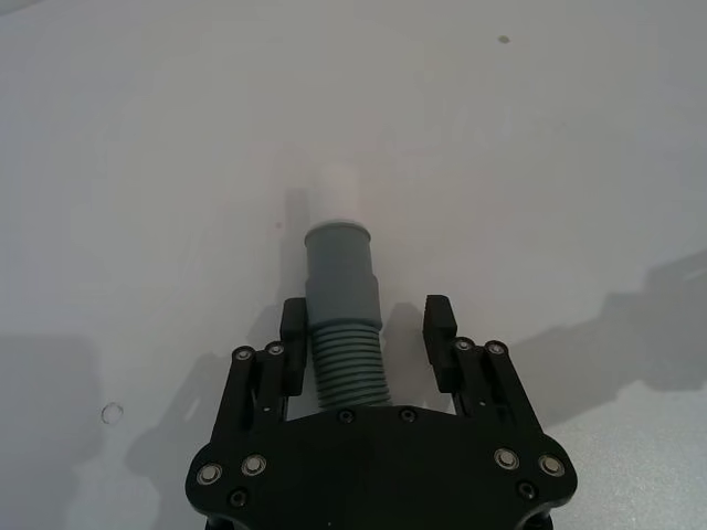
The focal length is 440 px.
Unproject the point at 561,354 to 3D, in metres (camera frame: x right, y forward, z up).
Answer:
(0.081, 0.167, -0.034)

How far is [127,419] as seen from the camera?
6.40 inches

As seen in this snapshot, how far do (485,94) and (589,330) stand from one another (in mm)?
120

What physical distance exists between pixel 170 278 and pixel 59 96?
12.6 cm

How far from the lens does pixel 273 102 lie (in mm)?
216

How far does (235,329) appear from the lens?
178 mm

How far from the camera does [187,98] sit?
8.64 inches

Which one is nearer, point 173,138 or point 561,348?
point 561,348

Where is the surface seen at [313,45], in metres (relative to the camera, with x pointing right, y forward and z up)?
(-0.021, 0.228, 0.116)

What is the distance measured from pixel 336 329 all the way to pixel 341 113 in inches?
4.43

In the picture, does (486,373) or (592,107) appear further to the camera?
(592,107)

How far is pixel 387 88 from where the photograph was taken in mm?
215

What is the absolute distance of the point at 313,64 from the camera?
0.732 feet

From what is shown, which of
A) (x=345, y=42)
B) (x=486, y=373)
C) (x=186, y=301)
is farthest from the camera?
(x=345, y=42)

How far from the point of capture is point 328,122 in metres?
0.21

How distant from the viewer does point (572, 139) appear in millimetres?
203

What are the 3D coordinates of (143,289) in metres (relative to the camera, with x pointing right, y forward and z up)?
(-0.089, 0.184, -0.010)

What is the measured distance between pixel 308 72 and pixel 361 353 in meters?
0.15

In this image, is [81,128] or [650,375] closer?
[650,375]

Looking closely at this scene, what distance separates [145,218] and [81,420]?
87 mm

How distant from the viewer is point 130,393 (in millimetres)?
166

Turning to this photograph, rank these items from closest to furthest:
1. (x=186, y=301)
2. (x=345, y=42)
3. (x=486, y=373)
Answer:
(x=486, y=373) → (x=186, y=301) → (x=345, y=42)

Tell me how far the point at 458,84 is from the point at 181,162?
0.460 feet
